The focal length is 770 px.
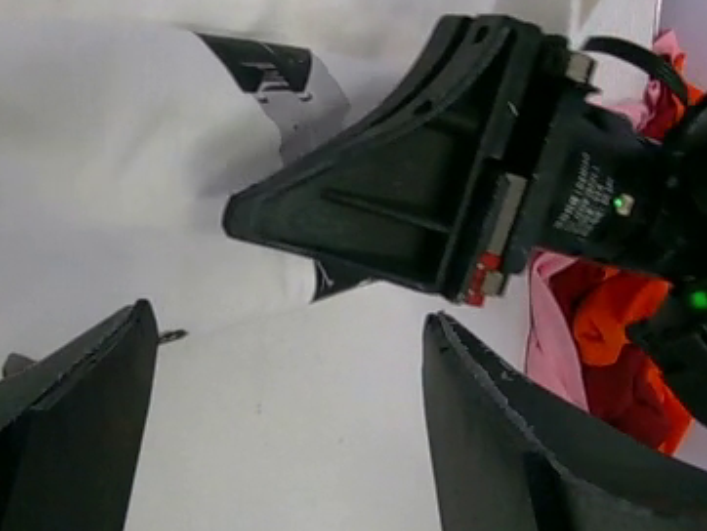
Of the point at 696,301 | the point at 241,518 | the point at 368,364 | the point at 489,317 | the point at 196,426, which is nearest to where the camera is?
the point at 696,301

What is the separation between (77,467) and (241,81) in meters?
0.221

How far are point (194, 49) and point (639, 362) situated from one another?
18.72 inches

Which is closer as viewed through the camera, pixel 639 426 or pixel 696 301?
pixel 696 301

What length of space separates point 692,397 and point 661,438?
1.267 ft

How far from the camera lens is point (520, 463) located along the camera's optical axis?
0.081 meters

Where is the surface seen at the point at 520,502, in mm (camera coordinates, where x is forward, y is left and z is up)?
(81, -17, -25)

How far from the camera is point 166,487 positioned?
0.353 meters

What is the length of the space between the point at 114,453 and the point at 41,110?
0.151 meters

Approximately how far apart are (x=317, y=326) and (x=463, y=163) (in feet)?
0.527

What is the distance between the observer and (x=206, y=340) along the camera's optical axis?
1.156ft

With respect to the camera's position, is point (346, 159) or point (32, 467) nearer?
point (32, 467)

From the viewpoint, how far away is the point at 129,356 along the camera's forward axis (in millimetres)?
131

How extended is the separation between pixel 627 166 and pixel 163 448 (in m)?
0.232

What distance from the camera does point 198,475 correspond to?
0.367m

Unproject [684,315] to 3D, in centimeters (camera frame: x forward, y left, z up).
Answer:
(32.0, -13.5, -2.0)

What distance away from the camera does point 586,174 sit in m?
0.284

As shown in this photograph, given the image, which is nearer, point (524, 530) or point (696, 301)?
point (524, 530)

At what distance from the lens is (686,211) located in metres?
0.306

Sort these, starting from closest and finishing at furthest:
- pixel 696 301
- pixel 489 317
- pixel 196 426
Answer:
pixel 696 301 < pixel 196 426 < pixel 489 317

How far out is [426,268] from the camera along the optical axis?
11.14 inches

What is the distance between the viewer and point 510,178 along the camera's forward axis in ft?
0.871

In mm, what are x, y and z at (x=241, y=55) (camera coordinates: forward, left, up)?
(301, 45, 84)
